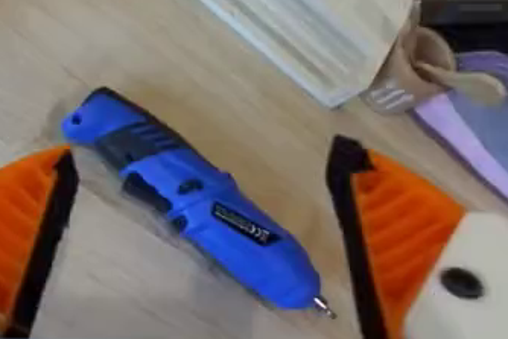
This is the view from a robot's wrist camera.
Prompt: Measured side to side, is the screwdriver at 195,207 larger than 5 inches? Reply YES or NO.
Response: NO.

